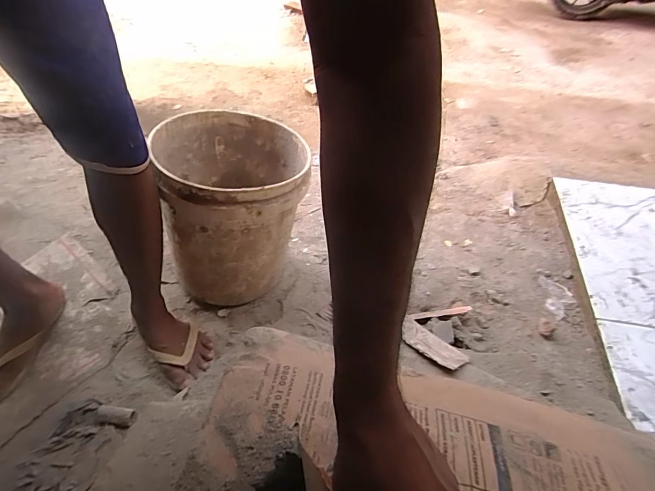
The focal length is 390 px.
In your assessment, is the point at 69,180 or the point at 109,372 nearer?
the point at 109,372

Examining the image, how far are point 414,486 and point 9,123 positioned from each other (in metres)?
1.85

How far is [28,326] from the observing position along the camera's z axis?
760mm

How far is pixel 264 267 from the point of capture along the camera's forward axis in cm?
83.2

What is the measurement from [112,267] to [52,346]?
203 millimetres

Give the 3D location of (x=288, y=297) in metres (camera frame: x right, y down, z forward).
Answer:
(-0.092, 0.122, 0.918)

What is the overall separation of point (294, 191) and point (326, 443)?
0.46 m

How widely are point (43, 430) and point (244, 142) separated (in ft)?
2.22

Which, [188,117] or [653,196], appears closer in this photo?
[188,117]

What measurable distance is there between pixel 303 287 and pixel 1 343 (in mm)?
612

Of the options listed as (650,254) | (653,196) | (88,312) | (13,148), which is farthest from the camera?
(13,148)

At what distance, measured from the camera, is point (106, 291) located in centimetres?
89.5

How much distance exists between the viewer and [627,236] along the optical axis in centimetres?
101.8

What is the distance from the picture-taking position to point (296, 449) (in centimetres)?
36.7

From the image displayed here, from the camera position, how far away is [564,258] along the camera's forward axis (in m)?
1.02

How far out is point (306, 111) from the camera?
1852 millimetres

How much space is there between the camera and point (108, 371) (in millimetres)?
780

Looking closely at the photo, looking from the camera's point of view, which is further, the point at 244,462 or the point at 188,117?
the point at 188,117

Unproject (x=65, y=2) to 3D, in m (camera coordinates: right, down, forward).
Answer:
(-0.294, -0.272, 0.435)

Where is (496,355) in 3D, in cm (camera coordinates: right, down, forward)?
(34.0, 22.1, 78.0)

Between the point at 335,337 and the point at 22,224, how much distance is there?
114.2cm

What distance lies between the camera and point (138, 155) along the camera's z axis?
56.6 centimetres

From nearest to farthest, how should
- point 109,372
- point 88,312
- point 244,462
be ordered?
point 244,462
point 109,372
point 88,312
